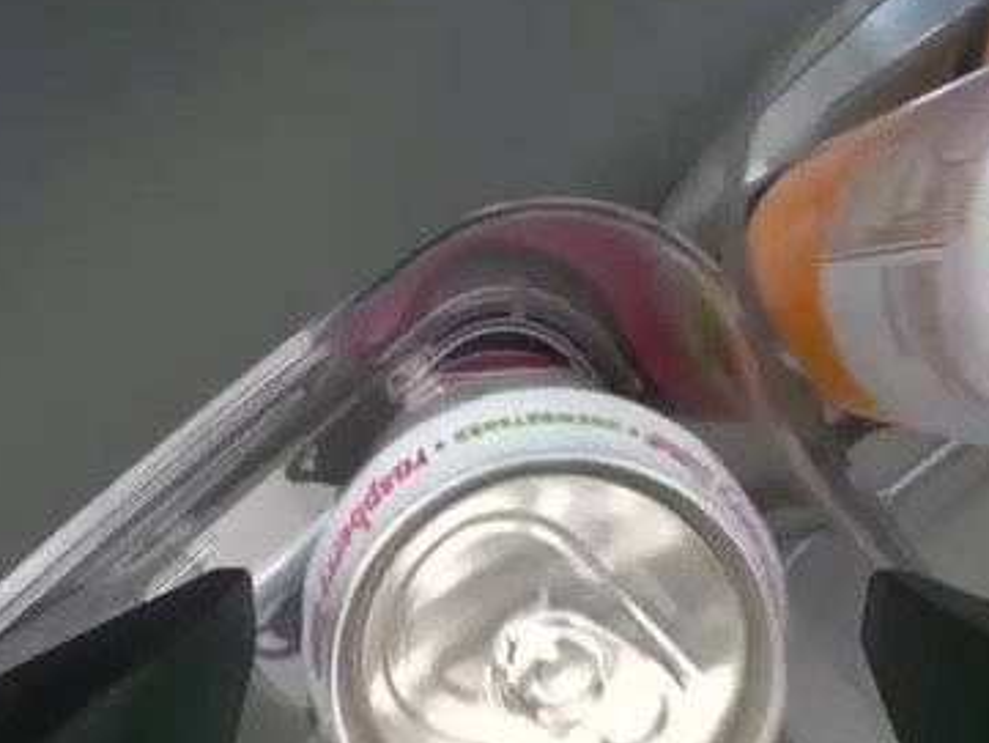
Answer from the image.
Distance from the fingertips to the pink-sided can at pixel (552, 659): 0.011 m.
